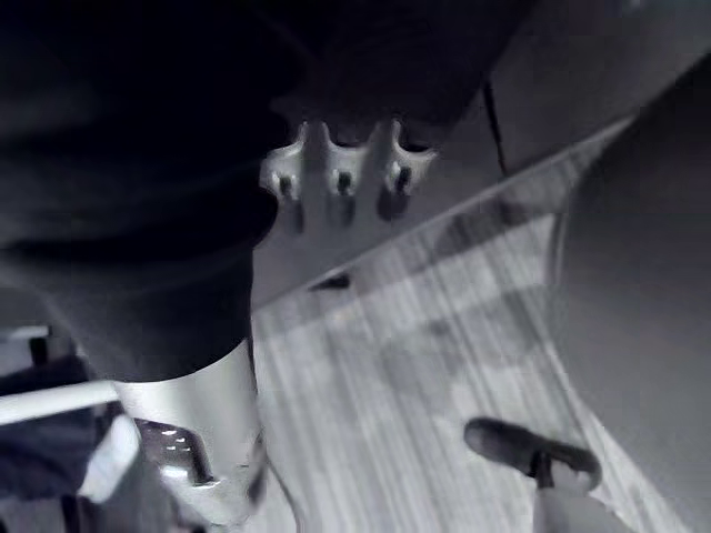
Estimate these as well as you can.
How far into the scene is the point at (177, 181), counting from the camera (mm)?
About 48 millimeters.
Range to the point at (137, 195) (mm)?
45 millimeters from the camera.
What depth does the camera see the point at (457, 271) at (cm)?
The point at (457, 271) sits about 59.4 centimeters away.
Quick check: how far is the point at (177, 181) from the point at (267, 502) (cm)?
That's roughly 97.2 centimeters.
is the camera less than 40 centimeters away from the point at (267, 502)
No.
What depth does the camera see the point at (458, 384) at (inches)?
Somewhere near 23.2 inches.
